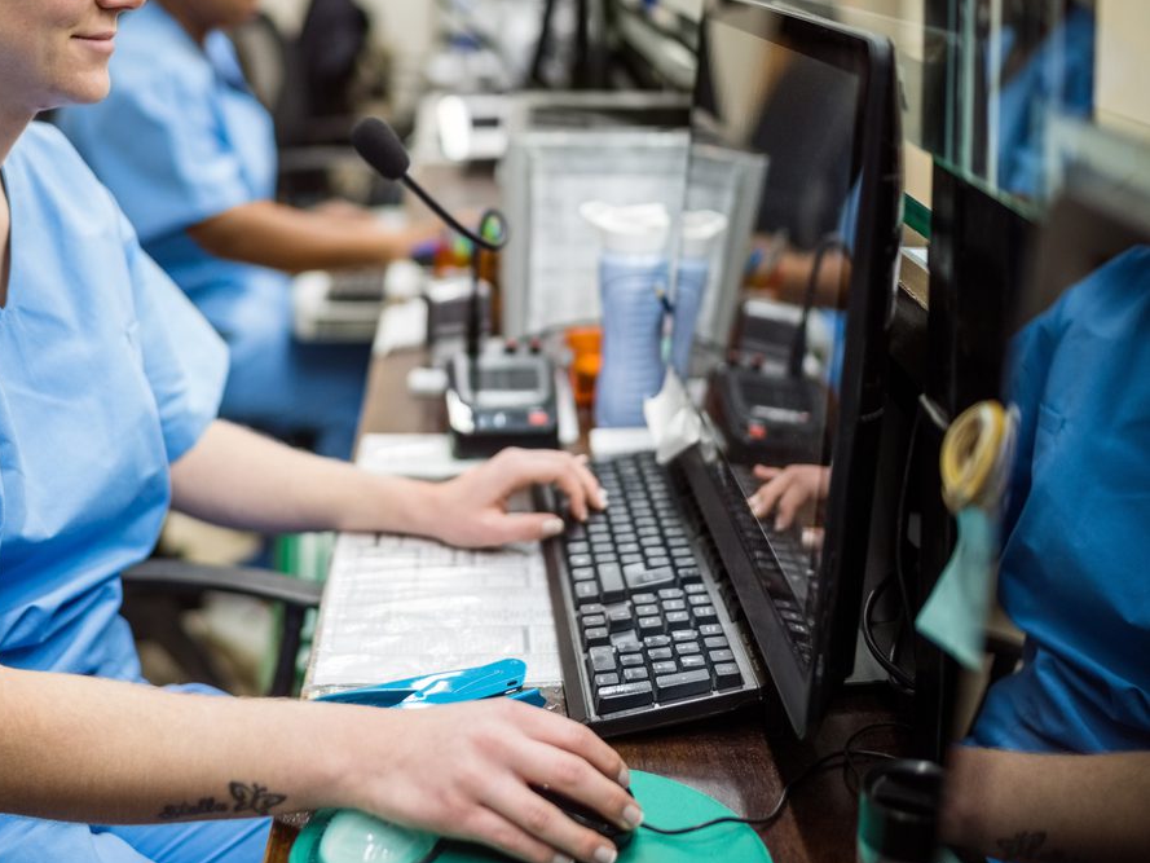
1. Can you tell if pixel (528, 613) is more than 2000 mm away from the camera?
No
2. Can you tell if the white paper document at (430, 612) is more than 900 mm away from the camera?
Yes
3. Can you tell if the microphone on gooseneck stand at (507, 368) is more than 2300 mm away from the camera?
No
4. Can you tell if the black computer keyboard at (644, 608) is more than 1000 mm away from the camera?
Yes
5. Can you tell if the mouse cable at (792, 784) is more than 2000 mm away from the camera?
No
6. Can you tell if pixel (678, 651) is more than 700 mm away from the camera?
Yes
